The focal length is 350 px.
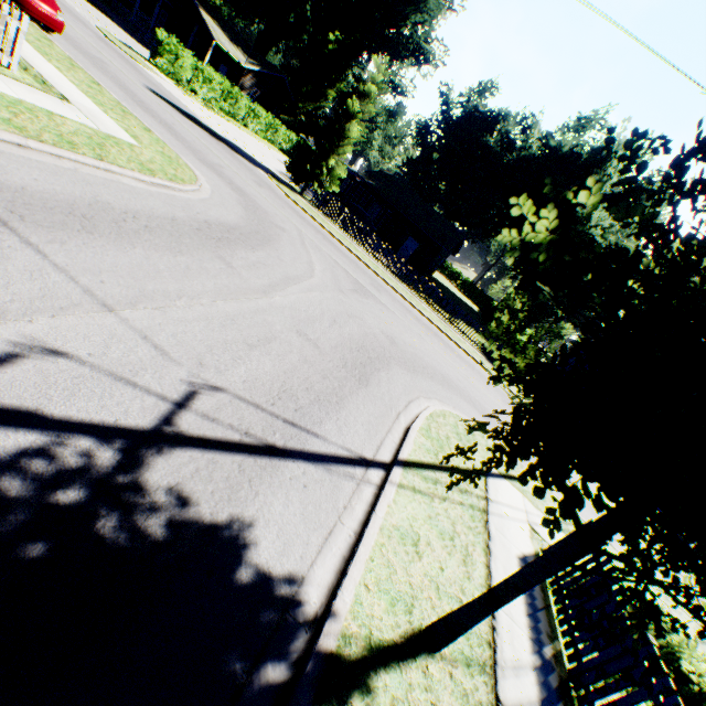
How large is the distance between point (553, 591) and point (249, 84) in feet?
166

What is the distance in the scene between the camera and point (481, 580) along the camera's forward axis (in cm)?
521

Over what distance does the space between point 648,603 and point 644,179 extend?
47557mm

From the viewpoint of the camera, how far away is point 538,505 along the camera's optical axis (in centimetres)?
888

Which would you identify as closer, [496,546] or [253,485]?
[253,485]

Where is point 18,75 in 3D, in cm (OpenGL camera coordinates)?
(-829, 687, -874)

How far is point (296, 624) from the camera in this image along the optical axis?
10.6ft

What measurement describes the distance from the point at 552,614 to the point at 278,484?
5073 mm

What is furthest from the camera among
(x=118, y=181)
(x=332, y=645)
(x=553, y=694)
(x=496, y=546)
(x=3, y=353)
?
(x=118, y=181)

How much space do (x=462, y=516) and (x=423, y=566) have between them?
1847 millimetres

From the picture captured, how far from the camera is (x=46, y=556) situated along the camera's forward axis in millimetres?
2514

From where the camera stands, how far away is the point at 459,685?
12.1 ft

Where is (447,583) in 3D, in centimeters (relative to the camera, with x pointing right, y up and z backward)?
(126, -308, -473)

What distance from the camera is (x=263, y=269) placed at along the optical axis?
934 centimetres

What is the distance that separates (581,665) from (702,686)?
3.31m

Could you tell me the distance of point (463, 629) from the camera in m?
3.63

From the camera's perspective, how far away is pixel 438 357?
46.7 ft

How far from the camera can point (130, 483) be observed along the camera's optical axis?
3238mm

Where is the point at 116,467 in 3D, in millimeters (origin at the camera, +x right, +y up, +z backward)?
(-2189, -1056, -3266)

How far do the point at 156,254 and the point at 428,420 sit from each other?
6.75m

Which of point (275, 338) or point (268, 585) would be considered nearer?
point (268, 585)

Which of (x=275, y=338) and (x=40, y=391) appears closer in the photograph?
(x=40, y=391)

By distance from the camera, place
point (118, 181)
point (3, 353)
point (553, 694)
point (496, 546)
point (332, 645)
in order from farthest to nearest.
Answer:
point (118, 181), point (496, 546), point (553, 694), point (3, 353), point (332, 645)
